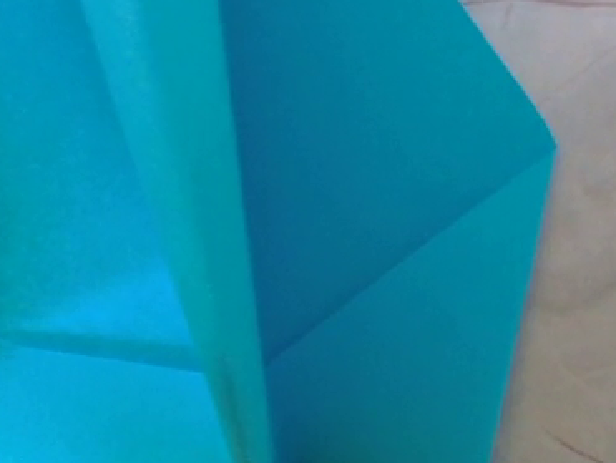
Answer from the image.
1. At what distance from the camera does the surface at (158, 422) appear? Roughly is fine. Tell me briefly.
It's about 10cm away.
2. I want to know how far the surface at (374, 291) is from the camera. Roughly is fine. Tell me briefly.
It's about 8cm away.
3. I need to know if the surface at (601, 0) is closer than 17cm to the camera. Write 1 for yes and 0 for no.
1
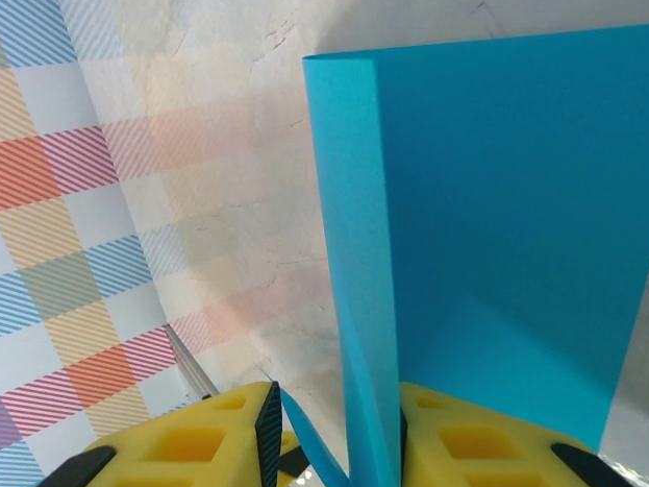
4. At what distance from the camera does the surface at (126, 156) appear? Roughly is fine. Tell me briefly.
It's about 47cm away.
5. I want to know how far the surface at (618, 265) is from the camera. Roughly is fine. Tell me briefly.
It's about 8cm away.
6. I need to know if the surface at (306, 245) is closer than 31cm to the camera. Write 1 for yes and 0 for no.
1
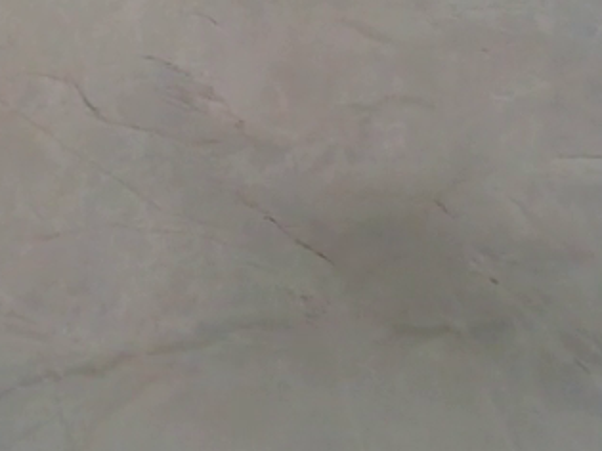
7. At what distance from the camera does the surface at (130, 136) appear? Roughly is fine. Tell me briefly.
It's about 27cm away.
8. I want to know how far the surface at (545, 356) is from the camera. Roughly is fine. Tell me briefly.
It's about 22cm away.
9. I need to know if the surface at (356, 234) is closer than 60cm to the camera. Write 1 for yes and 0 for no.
1
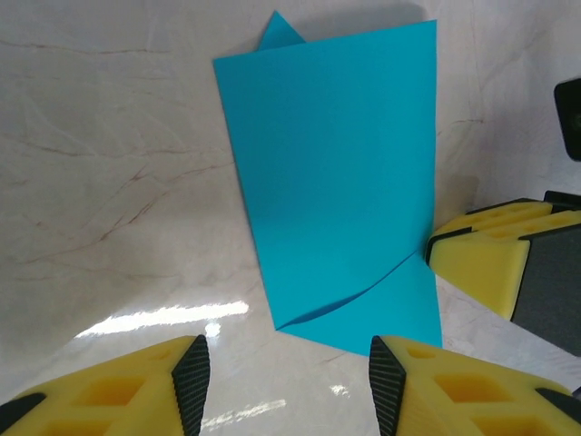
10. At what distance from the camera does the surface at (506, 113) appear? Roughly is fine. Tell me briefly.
It's about 20cm away.
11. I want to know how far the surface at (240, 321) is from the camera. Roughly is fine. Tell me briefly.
It's about 13cm away.
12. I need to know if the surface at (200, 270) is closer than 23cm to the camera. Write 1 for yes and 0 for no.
1
